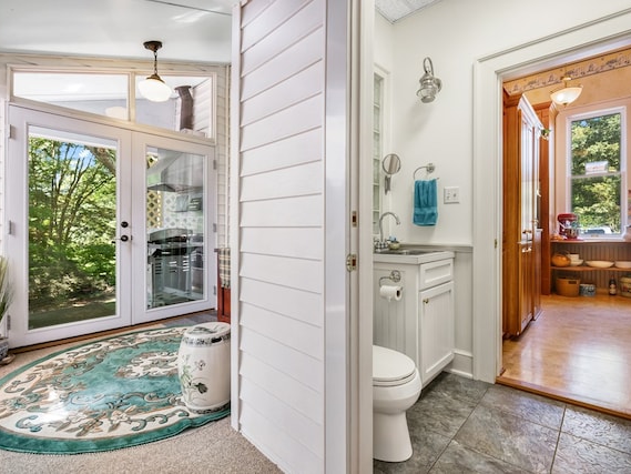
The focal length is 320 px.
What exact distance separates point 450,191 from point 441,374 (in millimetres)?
1337

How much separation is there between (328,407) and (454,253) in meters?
1.58

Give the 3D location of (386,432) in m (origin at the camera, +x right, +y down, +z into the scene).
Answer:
(0.32, 0.89, 1.46)

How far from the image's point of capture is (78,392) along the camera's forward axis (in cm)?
211

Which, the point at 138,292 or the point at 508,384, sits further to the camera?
the point at 138,292

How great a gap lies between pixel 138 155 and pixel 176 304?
1690 mm

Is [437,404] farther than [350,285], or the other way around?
[437,404]

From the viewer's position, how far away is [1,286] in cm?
263

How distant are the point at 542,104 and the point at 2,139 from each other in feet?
18.1

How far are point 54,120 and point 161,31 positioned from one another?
124 cm

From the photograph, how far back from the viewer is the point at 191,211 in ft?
13.0

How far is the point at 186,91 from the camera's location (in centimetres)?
402

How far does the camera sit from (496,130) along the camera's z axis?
2.14 metres

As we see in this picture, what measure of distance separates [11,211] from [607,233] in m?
7.60

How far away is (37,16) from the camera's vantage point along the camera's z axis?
241cm

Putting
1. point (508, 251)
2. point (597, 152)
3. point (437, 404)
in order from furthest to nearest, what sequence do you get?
1. point (597, 152)
2. point (508, 251)
3. point (437, 404)

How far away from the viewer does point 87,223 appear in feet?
10.6

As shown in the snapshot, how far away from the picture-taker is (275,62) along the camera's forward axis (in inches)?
56.7

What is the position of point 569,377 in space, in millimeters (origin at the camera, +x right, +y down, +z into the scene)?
(1745, 966, 2171)

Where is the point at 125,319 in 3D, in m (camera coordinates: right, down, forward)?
(-1.94, 0.84, 3.40)

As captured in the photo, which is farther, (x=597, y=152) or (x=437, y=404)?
(x=597, y=152)

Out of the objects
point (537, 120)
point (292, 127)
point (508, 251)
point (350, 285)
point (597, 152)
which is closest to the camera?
point (350, 285)

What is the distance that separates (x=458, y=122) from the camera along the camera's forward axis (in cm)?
233
